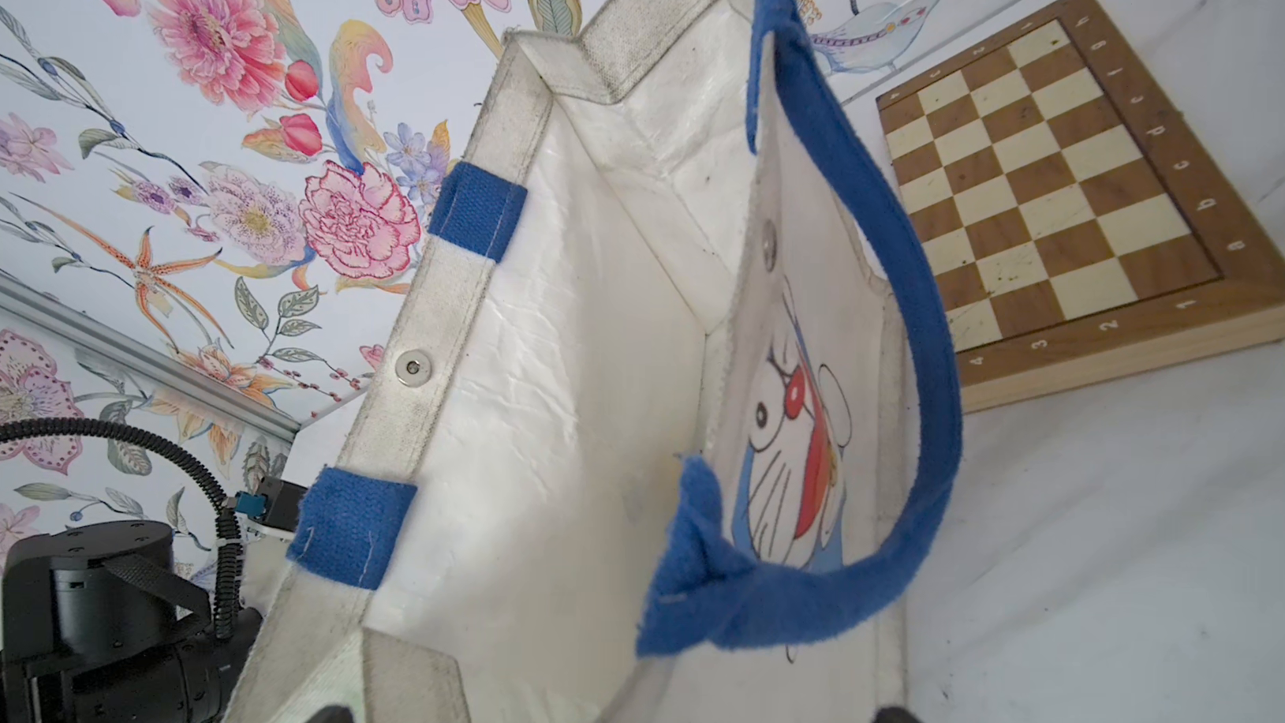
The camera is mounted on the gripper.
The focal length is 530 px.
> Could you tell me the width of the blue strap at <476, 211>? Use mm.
36 millimeters
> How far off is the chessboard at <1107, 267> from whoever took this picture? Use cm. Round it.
25 centimeters
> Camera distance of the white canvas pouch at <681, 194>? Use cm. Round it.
27 centimeters
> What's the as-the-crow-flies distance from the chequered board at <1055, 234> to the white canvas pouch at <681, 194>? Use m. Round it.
0.20 meters
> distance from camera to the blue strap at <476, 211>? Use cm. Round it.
25 centimeters
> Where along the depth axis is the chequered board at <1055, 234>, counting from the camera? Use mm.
274 millimeters
